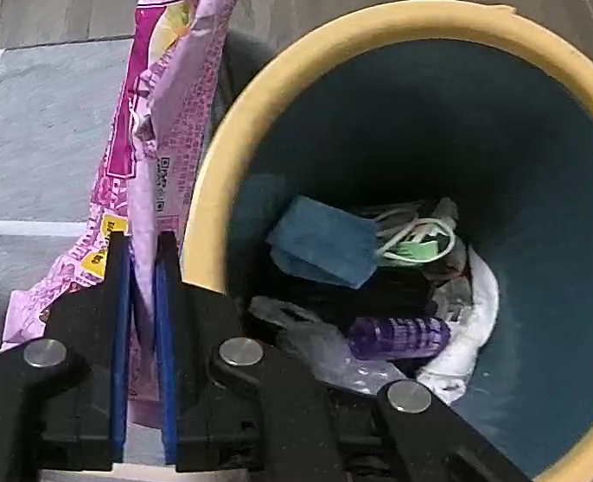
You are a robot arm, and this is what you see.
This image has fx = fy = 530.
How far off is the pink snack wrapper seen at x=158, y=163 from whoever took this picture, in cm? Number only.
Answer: 11.4
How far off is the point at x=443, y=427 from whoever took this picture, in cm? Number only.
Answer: 7.5
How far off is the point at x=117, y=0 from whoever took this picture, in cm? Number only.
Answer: 53.4
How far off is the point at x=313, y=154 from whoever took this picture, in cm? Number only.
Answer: 32.3
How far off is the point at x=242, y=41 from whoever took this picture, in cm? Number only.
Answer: 31.9
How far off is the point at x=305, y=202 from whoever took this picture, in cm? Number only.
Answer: 38.9
